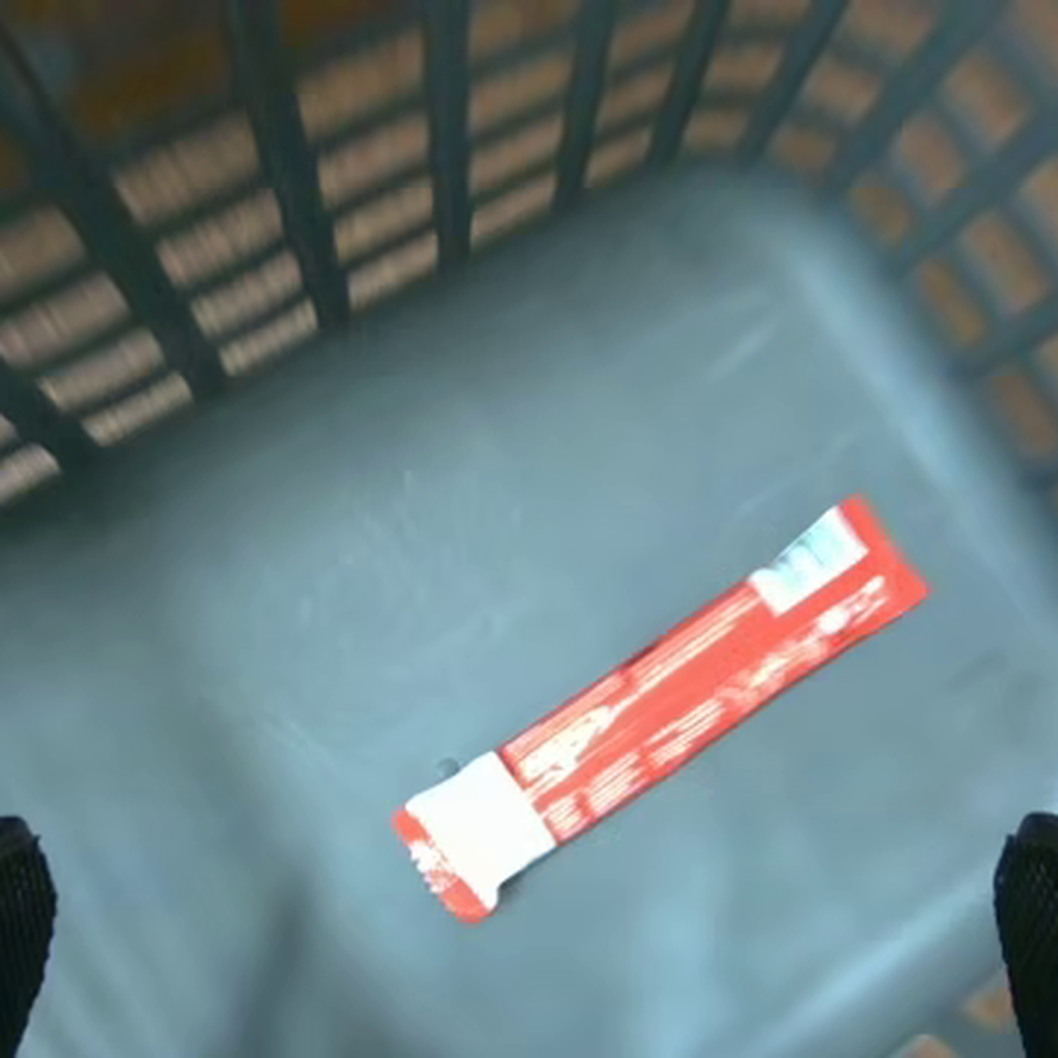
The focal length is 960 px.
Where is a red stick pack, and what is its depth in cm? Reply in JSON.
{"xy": [836, 589], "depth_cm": 26.4}
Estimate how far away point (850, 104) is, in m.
0.235
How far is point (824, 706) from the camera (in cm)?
26.0
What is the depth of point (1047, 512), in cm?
25.8
